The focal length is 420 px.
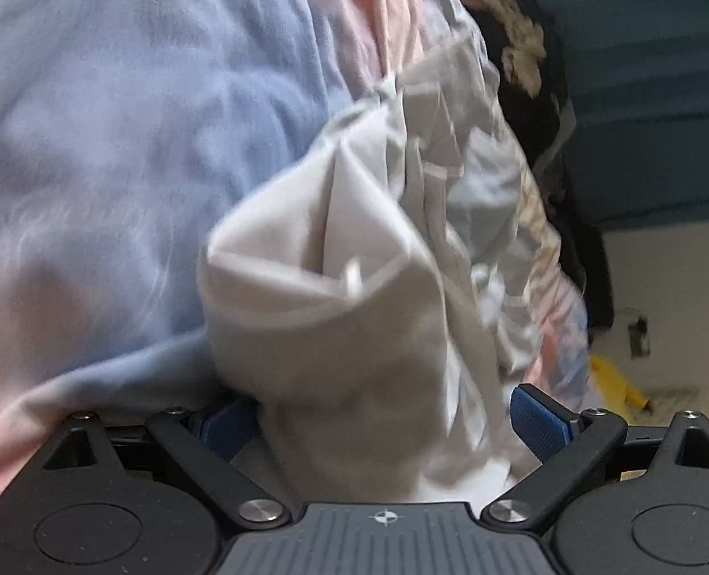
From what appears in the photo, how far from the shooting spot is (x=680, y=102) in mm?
1220

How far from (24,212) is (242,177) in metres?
0.08

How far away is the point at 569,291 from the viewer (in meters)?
0.76

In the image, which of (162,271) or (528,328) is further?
(528,328)

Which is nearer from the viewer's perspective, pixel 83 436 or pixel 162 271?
pixel 83 436

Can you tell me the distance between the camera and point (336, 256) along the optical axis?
0.12m

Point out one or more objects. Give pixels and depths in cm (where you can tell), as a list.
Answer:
- pastel bedspread [108, 134]: 10.0 cm
- wall socket [638, 338]: 145.0 cm
- crumpled pale grey-white garment [391, 270]

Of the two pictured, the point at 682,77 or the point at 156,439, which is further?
the point at 682,77

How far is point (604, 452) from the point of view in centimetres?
7.3

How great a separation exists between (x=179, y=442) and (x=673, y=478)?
3.92 inches

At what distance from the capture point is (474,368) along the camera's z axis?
26.9 cm

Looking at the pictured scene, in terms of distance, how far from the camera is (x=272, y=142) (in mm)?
160

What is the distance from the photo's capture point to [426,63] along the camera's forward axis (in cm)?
26.0

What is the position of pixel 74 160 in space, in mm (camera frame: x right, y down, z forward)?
(-75, -33, 91)

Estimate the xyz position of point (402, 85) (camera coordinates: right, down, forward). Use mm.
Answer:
(27, -121, 234)

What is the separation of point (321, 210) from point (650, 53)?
1732 mm

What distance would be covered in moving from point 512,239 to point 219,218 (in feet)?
0.92

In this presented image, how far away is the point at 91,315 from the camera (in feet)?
0.31
